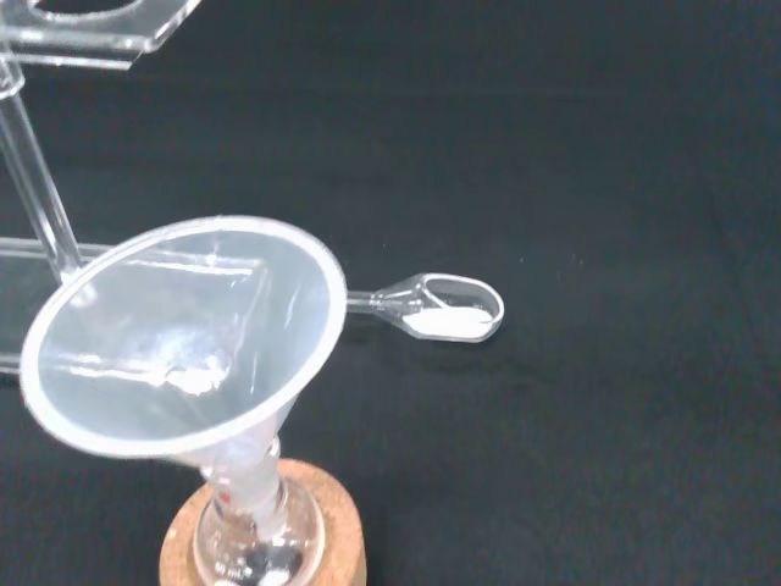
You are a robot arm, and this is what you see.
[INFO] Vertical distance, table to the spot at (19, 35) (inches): 7
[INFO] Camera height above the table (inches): 12
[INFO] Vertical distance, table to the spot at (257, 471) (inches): 3
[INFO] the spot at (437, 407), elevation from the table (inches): 0
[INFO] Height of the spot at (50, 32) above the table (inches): 7
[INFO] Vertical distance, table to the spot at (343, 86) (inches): 0
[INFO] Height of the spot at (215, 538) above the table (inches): 2
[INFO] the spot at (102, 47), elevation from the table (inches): 7
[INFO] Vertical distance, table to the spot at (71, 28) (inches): 7
